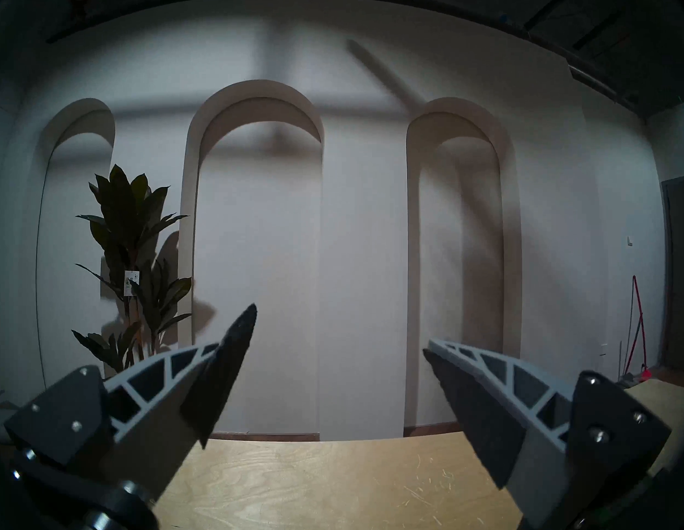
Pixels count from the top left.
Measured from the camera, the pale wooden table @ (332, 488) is 32.5 cm away.
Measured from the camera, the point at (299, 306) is 164.4 cm away.
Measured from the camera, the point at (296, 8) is 151.5 cm away.
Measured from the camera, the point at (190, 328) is 152.8 cm away.
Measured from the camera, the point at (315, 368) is 164.0 cm away.
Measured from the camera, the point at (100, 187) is 101.9 cm away.
